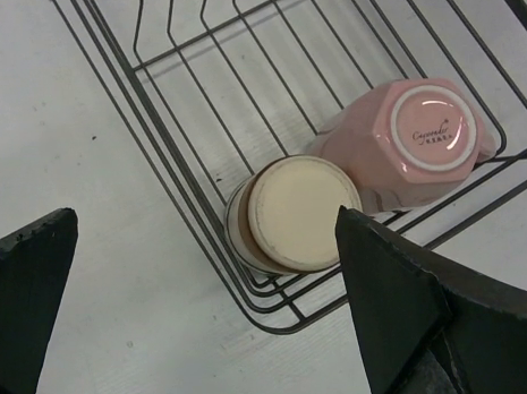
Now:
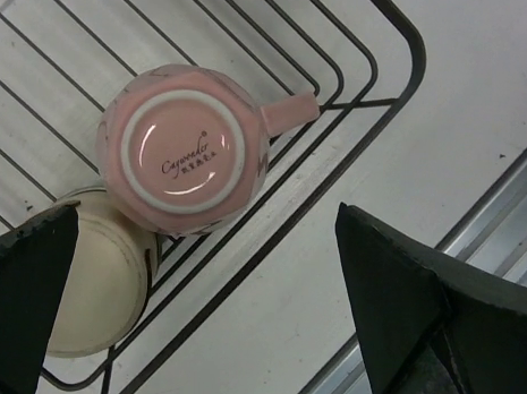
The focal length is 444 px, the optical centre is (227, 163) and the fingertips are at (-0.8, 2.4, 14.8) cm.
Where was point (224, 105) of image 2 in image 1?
[467, 105]
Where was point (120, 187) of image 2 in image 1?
[383, 138]
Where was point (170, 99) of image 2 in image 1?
[430, 90]
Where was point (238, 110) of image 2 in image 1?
[474, 111]
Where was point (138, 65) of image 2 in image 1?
[339, 90]
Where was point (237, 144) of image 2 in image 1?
[470, 133]
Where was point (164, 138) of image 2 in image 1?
[418, 116]
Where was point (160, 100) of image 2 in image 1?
[424, 89]
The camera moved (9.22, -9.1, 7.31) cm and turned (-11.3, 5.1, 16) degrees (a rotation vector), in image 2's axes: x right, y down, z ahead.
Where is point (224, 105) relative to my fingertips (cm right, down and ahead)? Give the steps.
Same point in image 1: (467, 105)
Lens distortion: small
With the camera's turn undone = (467, 105) rotated by (11.3, -5.1, -16) degrees = (394, -43)
Parallax in x = 394 - 224 = 170 px
Pixels from centre = 394 - 227 = 167 px
Depth = (focal length × move right - pixels from centre × move ahead) / parallax = (444 × 9.22 - 167 × 7.31) / 170 = (4093.68 - 1220.77) / 170 = 2872.91 / 170 = 16.9 cm
Right of the camera = (x - centre x) × depth / focal length = (224 - 227) × 16.9 / 444 = -0.1 cm
Down from the camera = (y - centre y) × depth / focal length = (105 - 163) × 16.9 / 444 = -2.2 cm
Offset = (right, down, depth) - fingertips = (-0.1, -2.2, 16.9) - (-0.8, 2.4, 14.8) = (0.7, -4.6, 2.1) cm
If I closed now, would that point be between the fingertips? no
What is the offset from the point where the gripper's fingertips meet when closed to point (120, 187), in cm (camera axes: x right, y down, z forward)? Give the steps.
Same point in image 1: (383, 138)
Lens distortion: small
With the camera's turn undone = (383, 138) rotated by (11.3, -5.1, -16) degrees = (320, 13)
Parallax in x = 320 - 120 = 200 px
Pixels from centre = 320 - 227 = 93 px
Depth = (focal length × move right - pixels from centre × move ahead) / parallax = (444 × 9.22 - 93 × 7.31) / 200 = (4093.68 - 679.83) / 200 = 3413.85 / 200 = 17.1 cm
Right of the camera = (x - centre x) × depth / focal length = (120 - 227) × 17.1 / 444 = -4.1 cm
Down from the camera = (y - centre y) × depth / focal length = (187 - 163) × 17.1 / 444 = 0.9 cm
Offset = (right, down, depth) - fingertips = (-4.1, 0.9, 17.1) - (-0.8, 2.4, 14.8) = (-3.3, -1.5, 2.3) cm
If I closed now, would that point be between the fingertips? no
